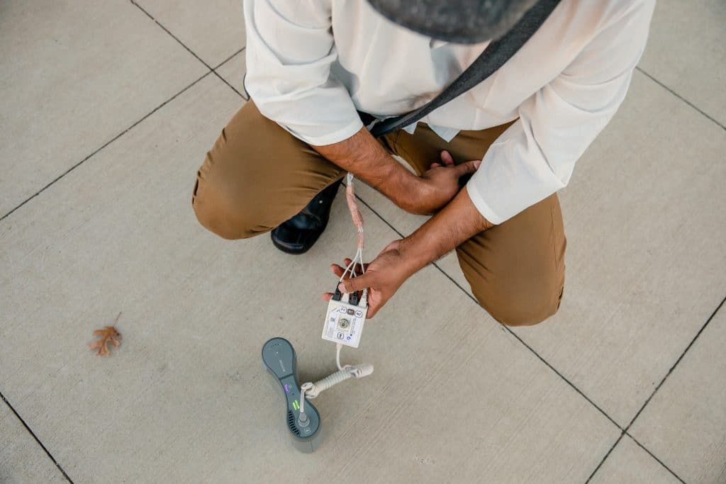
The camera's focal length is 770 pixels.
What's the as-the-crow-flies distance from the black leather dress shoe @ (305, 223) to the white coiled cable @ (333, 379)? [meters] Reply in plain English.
The actual distance between the black leather dress shoe @ (305, 223) and the white coiled cable @ (333, 379) is close to 0.34 metres.
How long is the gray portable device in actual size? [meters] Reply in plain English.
The length of the gray portable device is about 0.23 metres.
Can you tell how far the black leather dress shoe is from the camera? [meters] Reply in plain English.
In camera coordinates, the black leather dress shoe has a depth of 1.67 metres.
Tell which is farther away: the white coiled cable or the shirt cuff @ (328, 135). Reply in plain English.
Ranking the white coiled cable and the shirt cuff @ (328, 135) by depth, the farther comes out as the white coiled cable.
